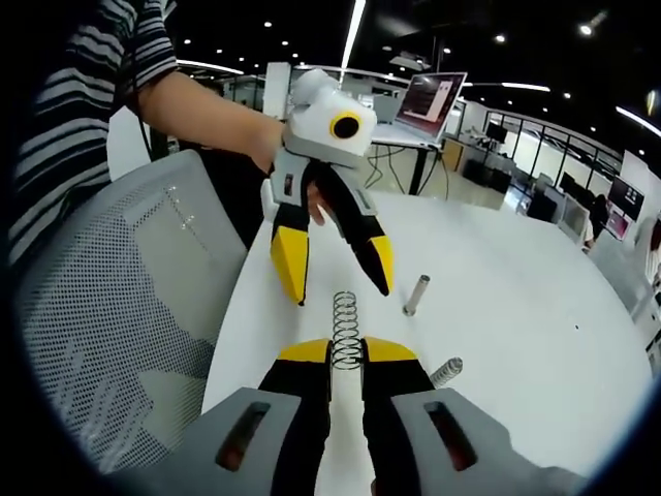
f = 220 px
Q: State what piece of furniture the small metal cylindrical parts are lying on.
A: They are lying on a white table.
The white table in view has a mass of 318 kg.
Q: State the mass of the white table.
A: The white table has a mass of 318 kg.
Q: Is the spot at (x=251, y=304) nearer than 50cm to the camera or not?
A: yes
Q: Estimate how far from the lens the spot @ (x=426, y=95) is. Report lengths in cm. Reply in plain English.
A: 56.7cm.
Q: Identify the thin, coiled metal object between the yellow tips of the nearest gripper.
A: It is a metal spring.
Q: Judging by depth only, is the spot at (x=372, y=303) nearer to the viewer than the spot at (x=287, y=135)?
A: no
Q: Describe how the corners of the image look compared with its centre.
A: The corners are dark and vignetted, while the centre is brightly lit.
